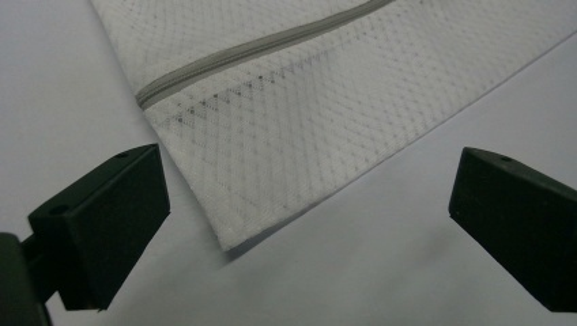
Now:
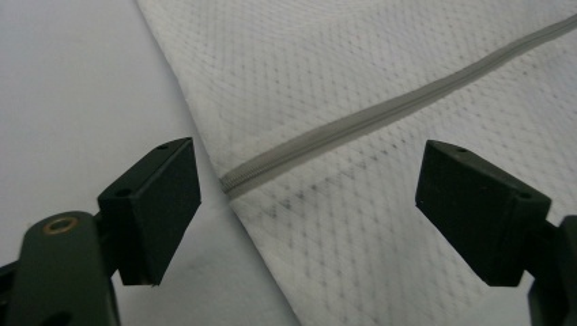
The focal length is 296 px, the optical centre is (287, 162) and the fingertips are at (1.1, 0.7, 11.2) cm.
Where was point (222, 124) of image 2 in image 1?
[138, 52]
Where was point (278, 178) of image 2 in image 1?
[183, 90]
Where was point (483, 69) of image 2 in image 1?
[385, 1]
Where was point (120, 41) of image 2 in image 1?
out of view
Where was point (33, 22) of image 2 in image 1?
out of view
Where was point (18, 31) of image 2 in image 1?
out of view
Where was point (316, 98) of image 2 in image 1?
[225, 29]
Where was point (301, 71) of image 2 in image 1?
[213, 9]
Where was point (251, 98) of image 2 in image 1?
[168, 34]
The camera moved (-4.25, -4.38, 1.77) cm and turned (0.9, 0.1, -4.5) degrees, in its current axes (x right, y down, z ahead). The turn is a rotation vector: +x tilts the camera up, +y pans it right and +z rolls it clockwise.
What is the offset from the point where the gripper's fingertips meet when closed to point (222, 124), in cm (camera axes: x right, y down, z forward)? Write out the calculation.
Match in image 1: (138, 52)
Lens distortion: small
With the camera's turn undone = (138, 52) rotated by (-0.9, -0.1, 4.5) degrees = (147, 46)
Disparity in y = 46 - 124 = -78 px
Pixels from centre = 46 - 162 = -116 px
Depth = (focal length * move down - pixels from centre * move ahead) / disparity = (296 * (-4.38) - (-116) * 1.77) / (-78) = (-1296.48 - (-205.32)) / (-78) = -1091.16 / (-78) = 14.0 cm
Right of the camera = (x - centre x) * depth / focal length = (222 - 287) * 14.0 / 296 = -3.1 cm
Down from the camera = (y - centre y) * depth / focal length = (124 - 162) * 14.0 / 296 = -1.8 cm
From the fingertips = (right, down, depth) - fingertips = (-3.1, -1.8, 14.0) - (1.1, 0.7, 11.2) = (-4.2, -2.5, 2.8) cm
Would the fingertips close on that exact spot? no
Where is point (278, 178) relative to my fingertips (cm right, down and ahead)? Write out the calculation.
Match in image 1: (183, 90)
Lens distortion: small
With the camera's turn undone = (183, 90) rotated by (-0.9, -0.1, 4.5) degrees = (189, 87)
Disparity in y = 87 - 178 = -91 px
Pixels from centre = 87 - 162 = -75 px
Depth = (focal length * move down - pixels from centre * move ahead) / disparity = (296 * (-4.38) - (-75) * 1.77) / (-91) = (-1296.48 - (-132.75)) / (-91) = -1163.73 / (-91) = 12.8 cm
Right of the camera = (x - centre x) * depth / focal length = (278 - 287) * 12.8 / 296 = -0.4 cm
Down from the camera = (y - centre y) * depth / focal length = (178 - 162) * 12.8 / 296 = 0.7 cm
From the fingertips = (right, down, depth) - fingertips = (-0.4, 0.7, 12.8) - (1.1, 0.7, 11.2) = (-1.5, 0.0, 1.6) cm
Would the fingertips close on that exact spot? no
